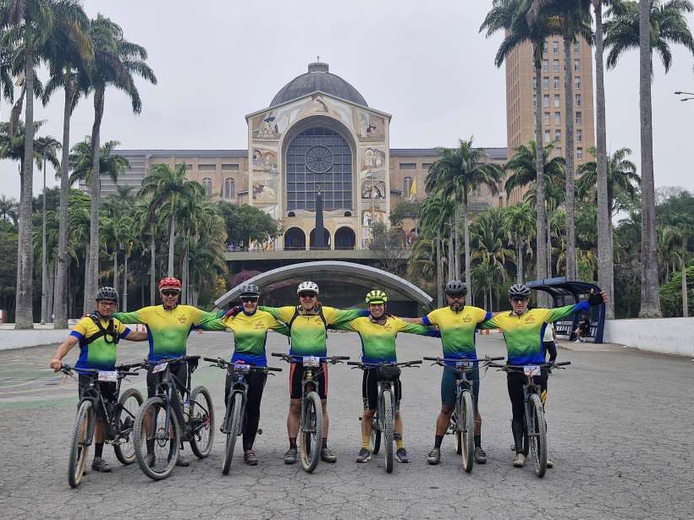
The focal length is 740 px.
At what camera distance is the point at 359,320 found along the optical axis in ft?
24.3

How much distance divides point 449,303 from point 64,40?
34.8m

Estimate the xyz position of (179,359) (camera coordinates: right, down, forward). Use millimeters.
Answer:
(-1557, 926, 6842)

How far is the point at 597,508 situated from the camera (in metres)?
5.30

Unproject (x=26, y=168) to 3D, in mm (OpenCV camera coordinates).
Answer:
(-14712, -4198, 33980)

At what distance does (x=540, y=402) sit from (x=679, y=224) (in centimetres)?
6042

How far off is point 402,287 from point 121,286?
94.2ft

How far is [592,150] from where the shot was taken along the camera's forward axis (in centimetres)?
4885

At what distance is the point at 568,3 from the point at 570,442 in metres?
32.4

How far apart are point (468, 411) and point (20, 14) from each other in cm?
3139

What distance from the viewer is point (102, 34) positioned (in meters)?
40.8

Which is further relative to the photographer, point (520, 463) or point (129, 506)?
point (520, 463)

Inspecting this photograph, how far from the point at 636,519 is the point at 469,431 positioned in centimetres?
179

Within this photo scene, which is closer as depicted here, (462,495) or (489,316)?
(462,495)

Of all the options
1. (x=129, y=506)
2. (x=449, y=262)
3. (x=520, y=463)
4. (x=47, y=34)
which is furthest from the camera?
(x=449, y=262)

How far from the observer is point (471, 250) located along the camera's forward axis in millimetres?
71968

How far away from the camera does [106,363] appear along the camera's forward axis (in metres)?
6.70

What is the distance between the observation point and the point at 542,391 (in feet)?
22.5

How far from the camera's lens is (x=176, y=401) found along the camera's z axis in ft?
22.1

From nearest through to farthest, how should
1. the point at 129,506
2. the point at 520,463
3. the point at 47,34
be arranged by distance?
the point at 129,506
the point at 520,463
the point at 47,34

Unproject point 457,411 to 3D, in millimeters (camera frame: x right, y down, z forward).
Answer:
(1047, 1436, 6955)

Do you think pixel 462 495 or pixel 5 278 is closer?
pixel 462 495

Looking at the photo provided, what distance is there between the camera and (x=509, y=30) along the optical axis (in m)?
40.2
